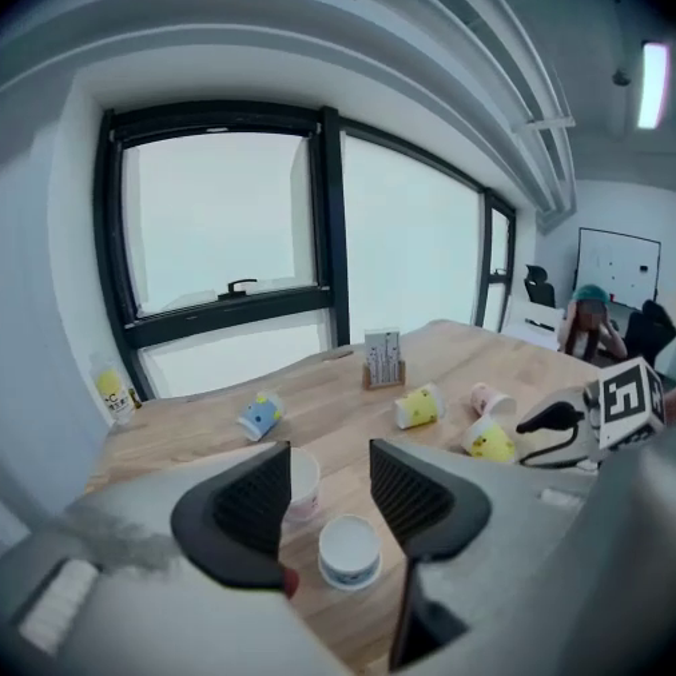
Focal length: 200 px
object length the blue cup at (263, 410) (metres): 0.09
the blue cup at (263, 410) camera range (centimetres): 35
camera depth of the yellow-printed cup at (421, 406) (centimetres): 33
